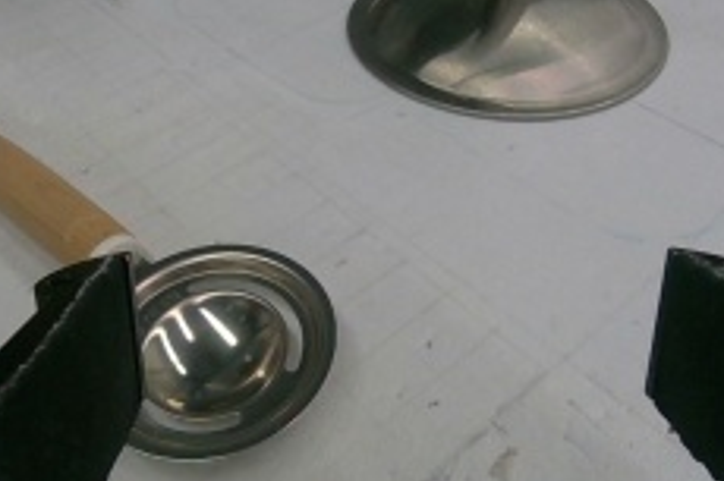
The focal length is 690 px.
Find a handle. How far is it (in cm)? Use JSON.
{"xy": [51, 212], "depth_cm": 22.3}
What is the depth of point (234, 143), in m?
0.274
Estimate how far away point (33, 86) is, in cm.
30.7
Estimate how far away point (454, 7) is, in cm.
32.0
